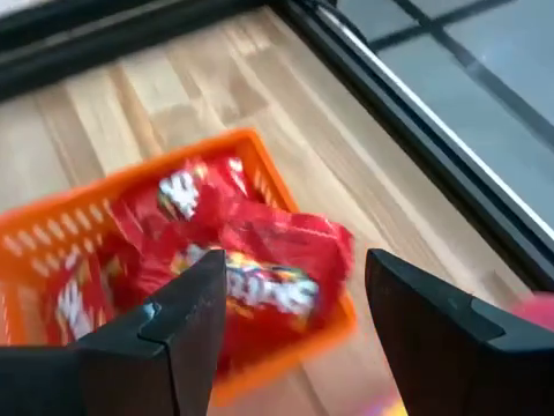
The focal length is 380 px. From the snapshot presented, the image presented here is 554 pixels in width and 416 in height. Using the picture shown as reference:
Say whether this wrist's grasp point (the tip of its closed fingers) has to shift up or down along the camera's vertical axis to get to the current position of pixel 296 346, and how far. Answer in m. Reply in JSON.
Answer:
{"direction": "down", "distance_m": 0.035}

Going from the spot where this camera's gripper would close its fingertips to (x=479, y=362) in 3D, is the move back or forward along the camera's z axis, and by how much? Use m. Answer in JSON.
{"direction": "back", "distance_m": 0.047}

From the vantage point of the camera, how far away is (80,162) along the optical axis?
24.6 centimetres

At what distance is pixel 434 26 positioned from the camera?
161.8cm

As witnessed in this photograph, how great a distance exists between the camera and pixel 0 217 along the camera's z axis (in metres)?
0.16

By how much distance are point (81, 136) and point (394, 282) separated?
0.24 meters

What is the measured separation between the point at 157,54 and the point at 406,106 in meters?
0.19

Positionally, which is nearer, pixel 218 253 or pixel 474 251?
pixel 218 253

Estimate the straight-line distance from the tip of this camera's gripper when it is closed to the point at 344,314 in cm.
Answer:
4.8

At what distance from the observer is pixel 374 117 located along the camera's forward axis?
26.6 centimetres

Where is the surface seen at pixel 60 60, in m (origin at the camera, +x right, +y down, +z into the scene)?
(-0.159, -0.108, 0.269)

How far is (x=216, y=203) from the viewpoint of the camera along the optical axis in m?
0.15

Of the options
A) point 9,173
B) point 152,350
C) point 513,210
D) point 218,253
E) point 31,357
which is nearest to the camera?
point 31,357

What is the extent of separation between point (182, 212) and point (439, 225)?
0.505 ft

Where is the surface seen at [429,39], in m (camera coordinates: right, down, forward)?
(0.649, -0.713, 1.584)

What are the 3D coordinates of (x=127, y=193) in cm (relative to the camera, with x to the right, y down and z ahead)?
(-7.2, -0.7, 17.8)

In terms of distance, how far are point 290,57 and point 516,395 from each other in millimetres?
281

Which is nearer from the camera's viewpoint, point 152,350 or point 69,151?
point 152,350

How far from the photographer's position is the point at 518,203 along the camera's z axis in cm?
21.5

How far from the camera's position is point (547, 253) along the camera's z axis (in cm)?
20.3

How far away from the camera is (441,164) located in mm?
229

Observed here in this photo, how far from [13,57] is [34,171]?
0.315 ft

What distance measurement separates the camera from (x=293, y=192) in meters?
0.24

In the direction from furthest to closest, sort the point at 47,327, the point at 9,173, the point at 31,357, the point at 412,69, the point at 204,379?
the point at 412,69, the point at 9,173, the point at 47,327, the point at 204,379, the point at 31,357

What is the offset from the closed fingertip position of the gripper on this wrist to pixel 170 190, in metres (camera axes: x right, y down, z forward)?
(-0.057, -0.026, 0.058)

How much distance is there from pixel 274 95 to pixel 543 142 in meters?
1.45

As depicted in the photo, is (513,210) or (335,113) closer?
(513,210)
